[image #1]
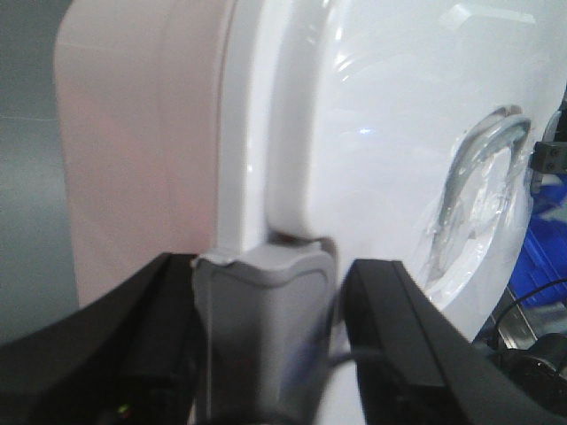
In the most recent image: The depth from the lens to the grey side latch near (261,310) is 8.9 cm.
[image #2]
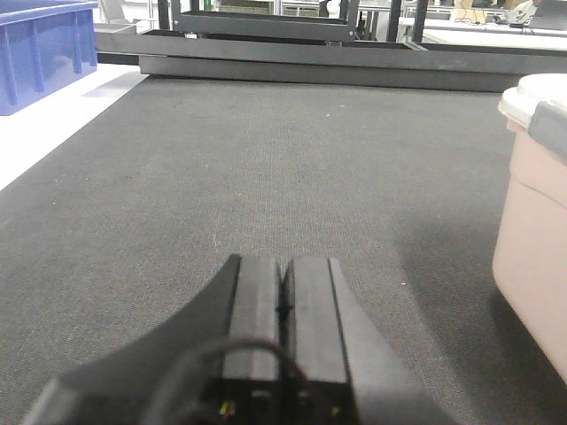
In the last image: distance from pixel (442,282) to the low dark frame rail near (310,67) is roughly 68.6 cm
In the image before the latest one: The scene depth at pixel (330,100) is 9.7 cm.
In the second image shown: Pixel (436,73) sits 96.1 cm from the camera.
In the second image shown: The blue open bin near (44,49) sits 82.5 cm from the camera.
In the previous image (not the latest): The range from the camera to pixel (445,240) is 20.1 cm.
